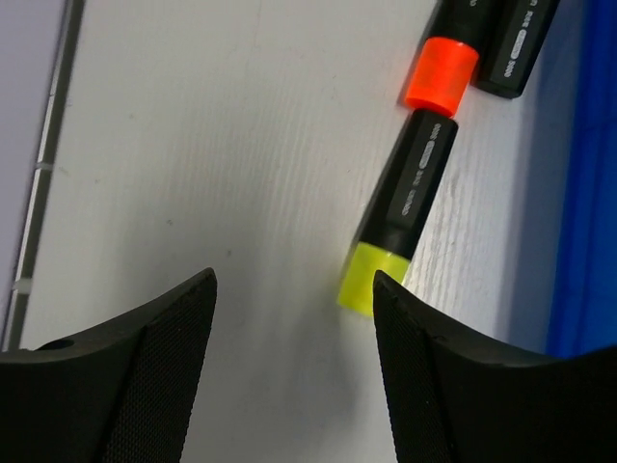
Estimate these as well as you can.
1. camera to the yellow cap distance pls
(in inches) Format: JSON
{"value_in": 7.1}
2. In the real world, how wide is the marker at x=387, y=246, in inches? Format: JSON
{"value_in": 1.0}
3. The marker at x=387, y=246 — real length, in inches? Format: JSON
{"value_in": 4.0}
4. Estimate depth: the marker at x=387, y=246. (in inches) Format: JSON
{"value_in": 7.0}
